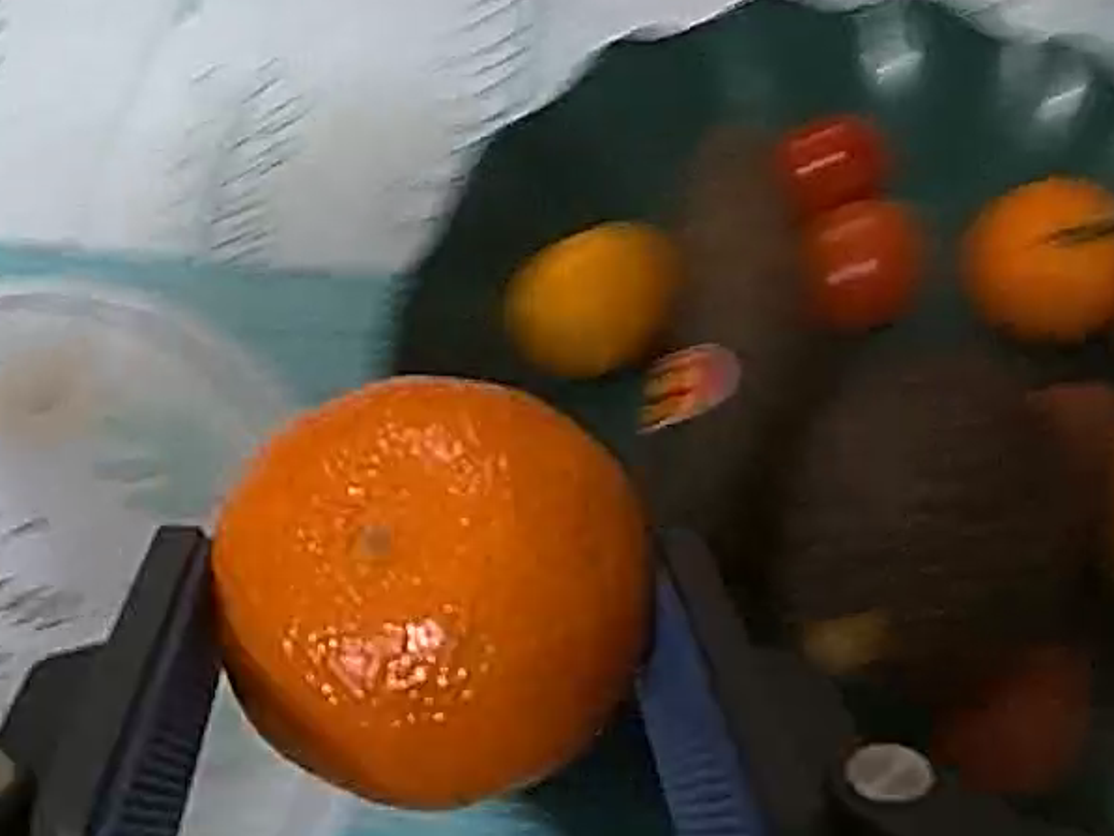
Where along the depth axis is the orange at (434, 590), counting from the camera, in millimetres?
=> 101 mm.
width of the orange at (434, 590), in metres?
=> 0.043 m or so.
